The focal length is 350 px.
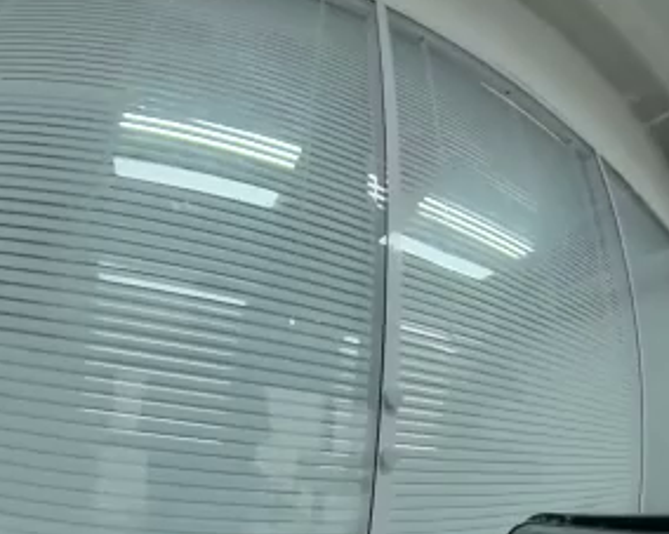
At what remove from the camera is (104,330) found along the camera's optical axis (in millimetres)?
423

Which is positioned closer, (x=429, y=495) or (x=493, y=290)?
(x=429, y=495)

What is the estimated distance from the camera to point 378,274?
2.129 ft

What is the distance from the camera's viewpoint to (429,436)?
0.566 metres

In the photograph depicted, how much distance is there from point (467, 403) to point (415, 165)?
0.520 meters

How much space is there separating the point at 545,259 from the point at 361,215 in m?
0.587

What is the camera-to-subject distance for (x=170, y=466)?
0.381m

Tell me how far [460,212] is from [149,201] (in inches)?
25.27

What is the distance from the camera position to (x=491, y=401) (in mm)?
663

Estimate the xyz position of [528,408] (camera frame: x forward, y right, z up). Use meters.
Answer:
(0.710, 0.445, -0.289)

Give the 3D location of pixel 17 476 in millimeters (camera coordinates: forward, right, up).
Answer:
(289, -405, -237)

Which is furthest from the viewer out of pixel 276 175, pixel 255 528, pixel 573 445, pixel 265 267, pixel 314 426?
pixel 573 445

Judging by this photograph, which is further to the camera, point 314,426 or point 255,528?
point 314,426

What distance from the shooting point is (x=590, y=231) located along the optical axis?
1173 mm

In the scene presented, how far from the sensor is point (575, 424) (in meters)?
0.780

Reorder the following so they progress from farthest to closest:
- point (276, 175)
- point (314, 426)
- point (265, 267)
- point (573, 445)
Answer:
1. point (573, 445)
2. point (276, 175)
3. point (265, 267)
4. point (314, 426)

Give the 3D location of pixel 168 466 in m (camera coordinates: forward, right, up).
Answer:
(0.380, -0.219, -0.254)

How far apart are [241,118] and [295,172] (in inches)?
5.88

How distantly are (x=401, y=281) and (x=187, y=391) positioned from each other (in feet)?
1.386

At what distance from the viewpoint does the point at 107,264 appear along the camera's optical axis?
1.516 ft

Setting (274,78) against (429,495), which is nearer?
(429,495)

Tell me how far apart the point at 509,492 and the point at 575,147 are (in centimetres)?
142.0

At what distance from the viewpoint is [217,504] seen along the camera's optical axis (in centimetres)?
38.3
